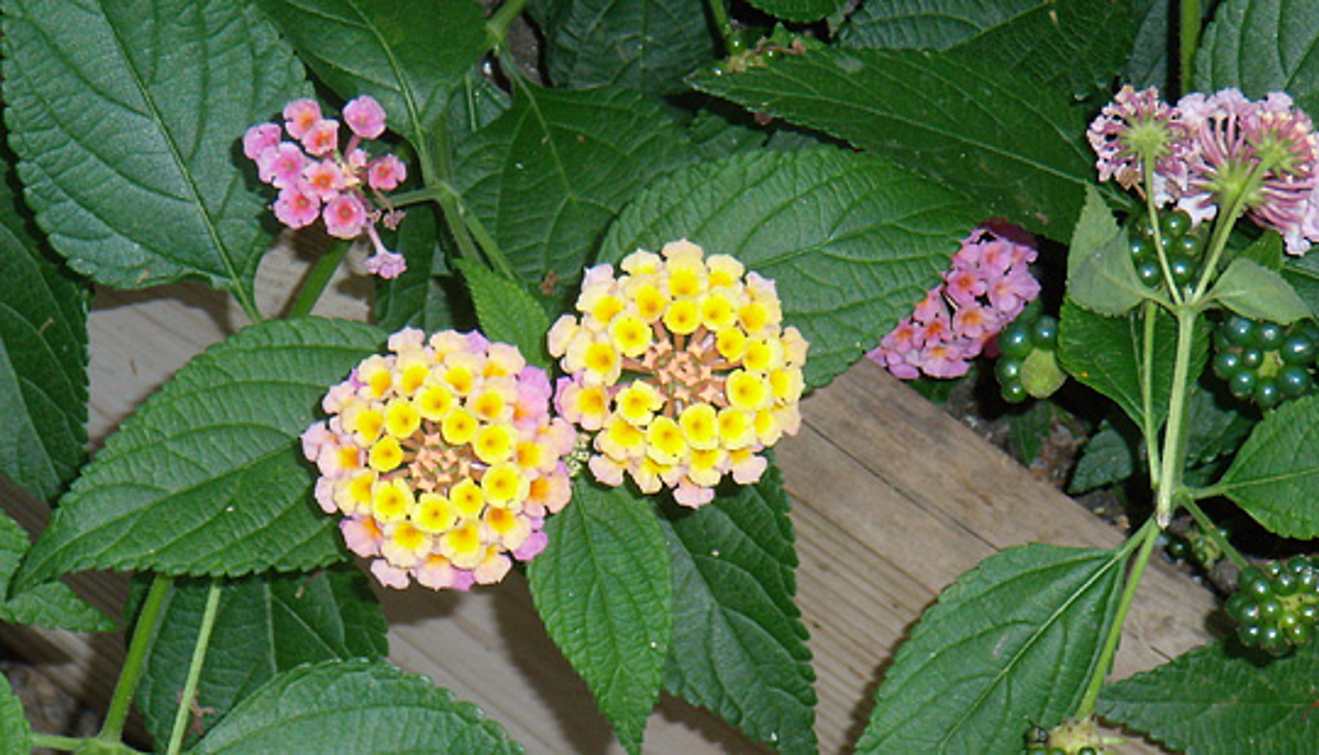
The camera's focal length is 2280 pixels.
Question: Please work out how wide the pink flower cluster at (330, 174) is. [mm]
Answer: 22 millimetres

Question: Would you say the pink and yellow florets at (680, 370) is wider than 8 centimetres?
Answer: no

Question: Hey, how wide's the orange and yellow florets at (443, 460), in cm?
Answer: 3.7 centimetres

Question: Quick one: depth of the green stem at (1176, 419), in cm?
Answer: 35.4 centimetres

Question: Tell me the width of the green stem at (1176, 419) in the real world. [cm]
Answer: 0.3 centimetres

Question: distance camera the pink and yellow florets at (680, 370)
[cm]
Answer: 32.5 centimetres

